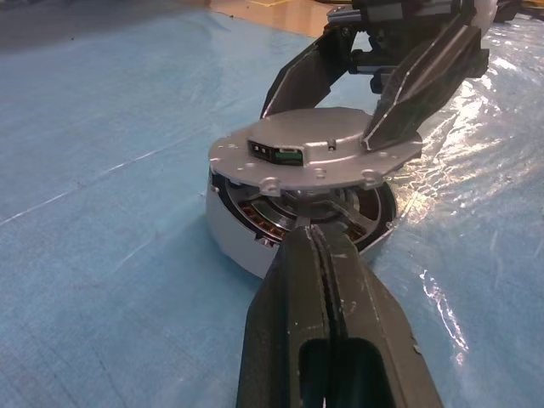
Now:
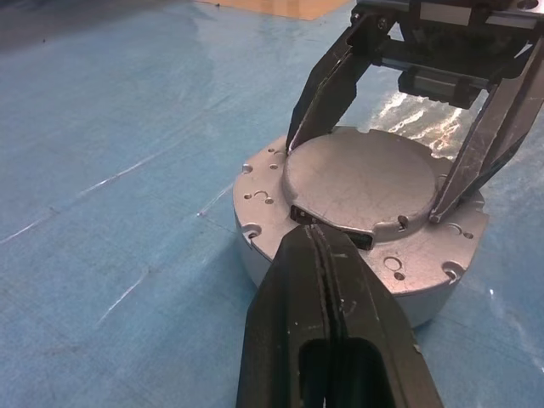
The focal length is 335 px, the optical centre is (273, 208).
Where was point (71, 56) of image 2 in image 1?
[97, 55]
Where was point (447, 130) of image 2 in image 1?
hidden
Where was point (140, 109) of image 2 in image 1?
[156, 106]
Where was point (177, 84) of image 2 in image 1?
[189, 87]
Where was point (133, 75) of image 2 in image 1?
[151, 76]
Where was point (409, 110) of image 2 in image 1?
hidden
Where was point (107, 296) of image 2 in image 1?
[122, 251]
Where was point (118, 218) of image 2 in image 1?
[133, 194]
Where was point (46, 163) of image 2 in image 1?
[74, 146]
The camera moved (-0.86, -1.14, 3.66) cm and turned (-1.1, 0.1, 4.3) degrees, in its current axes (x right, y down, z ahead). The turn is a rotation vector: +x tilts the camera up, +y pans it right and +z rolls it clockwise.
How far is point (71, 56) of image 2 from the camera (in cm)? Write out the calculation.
In image 1: (97, 55)
Lens distortion: small
With the camera's turn undone = (97, 55) rotated by (1.1, -0.1, -4.3) degrees = (83, 61)
Shift in x = 83 - 71 = 12 px
Pixels from centre = 83 - 273 = -190 px
Depth = (focal length * move right - pixels from centre * move ahead) / shift = (335 * (-0.86) - (-190) * 3.66) / 12 = (-288.1 - (-695.4)) / 12 = 407.3 / 12 = 33.9 cm
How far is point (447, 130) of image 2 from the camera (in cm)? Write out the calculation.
In image 1: hidden, so can't triangulate
Depth: about 23.6 cm
